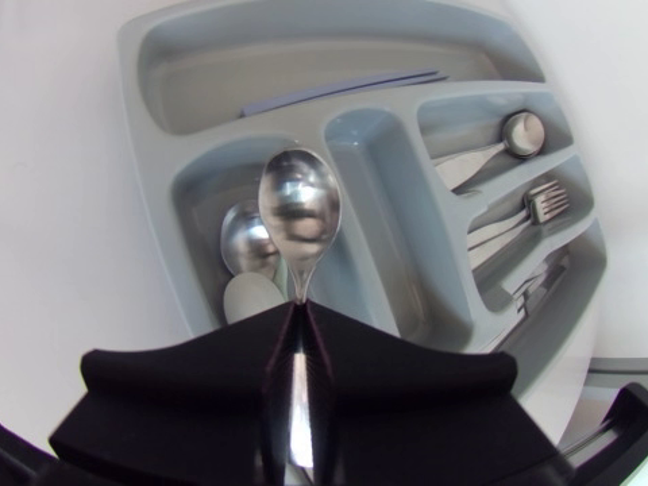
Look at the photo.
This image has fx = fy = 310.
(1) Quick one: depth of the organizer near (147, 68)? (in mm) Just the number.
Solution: 118
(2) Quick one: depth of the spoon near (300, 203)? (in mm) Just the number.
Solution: 92
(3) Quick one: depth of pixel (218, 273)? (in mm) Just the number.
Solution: 134
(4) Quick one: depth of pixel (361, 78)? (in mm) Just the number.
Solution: 185
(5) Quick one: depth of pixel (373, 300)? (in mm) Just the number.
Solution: 123
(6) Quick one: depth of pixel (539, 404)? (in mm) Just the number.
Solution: 232
